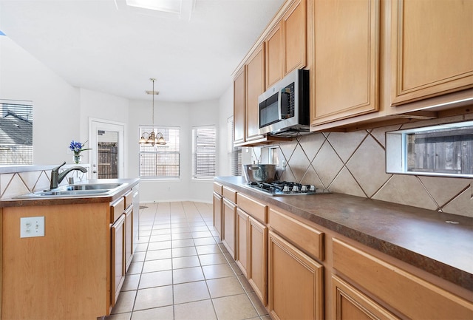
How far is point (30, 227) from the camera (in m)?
1.527
